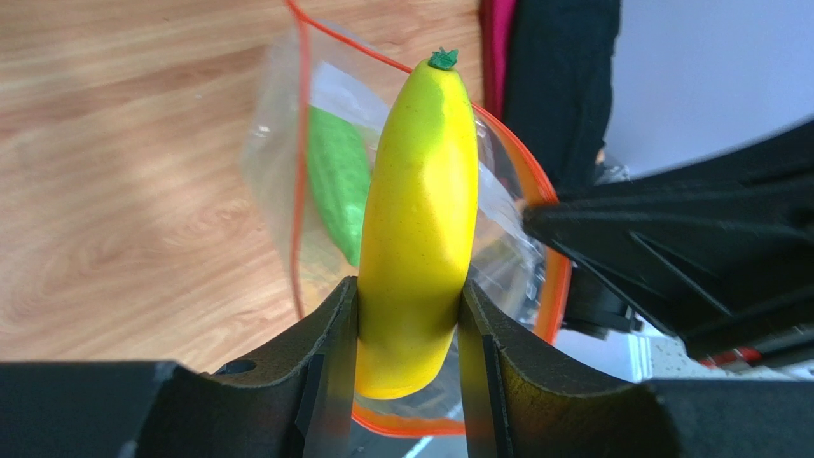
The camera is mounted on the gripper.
**Question:** What width must the gripper clear to close on the yellow banana @ (x=420, y=219)?
**Answer:** 1.3 inches

**Question:** Check the length of the yellow banana @ (x=420, y=219).
**Answer:** 4.3 inches

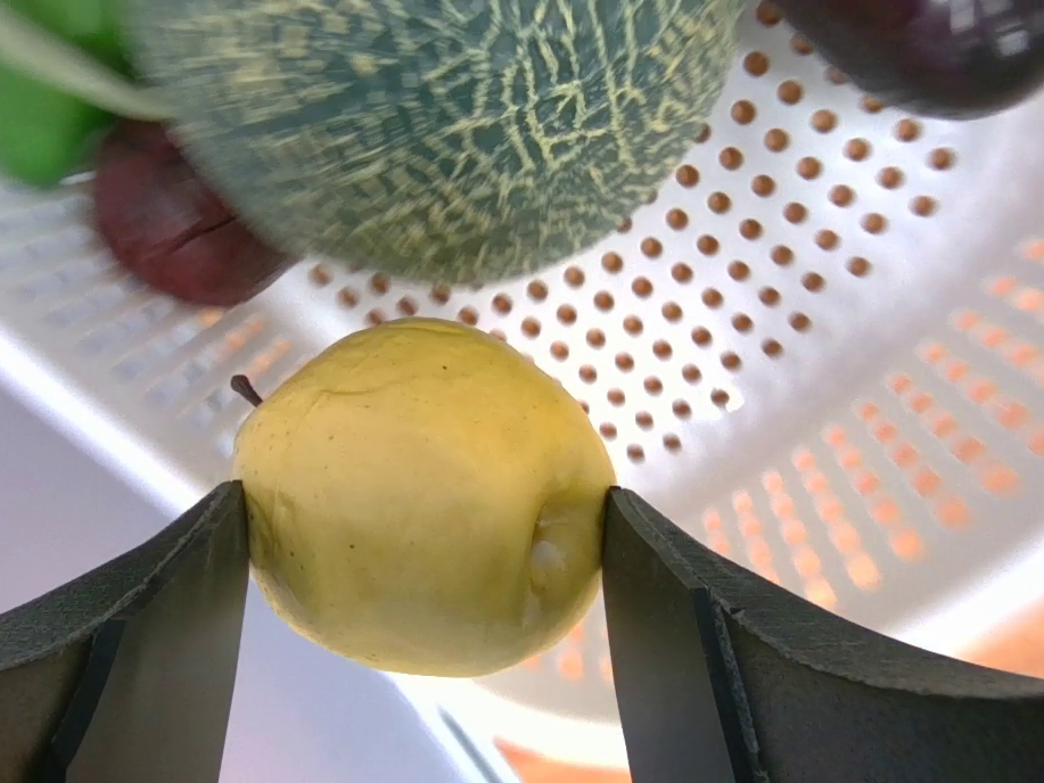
**Question:** What width must the gripper clear to close on the yellow pear @ (x=417, y=427)?
**Answer:** 2.7 inches

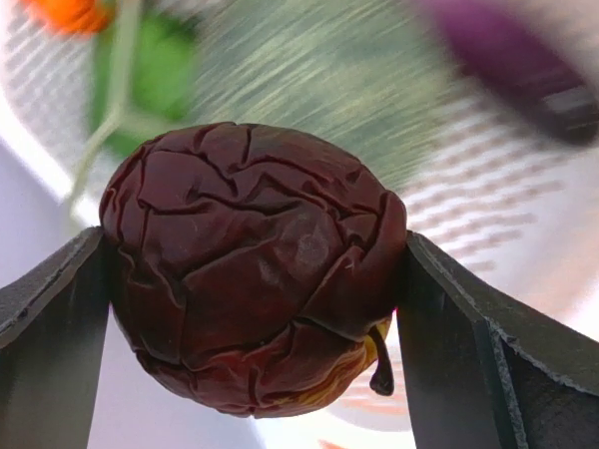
**Question:** What width must the gripper clear to close on the dark fruit @ (x=254, y=239)?
**Answer:** 2.2 inches

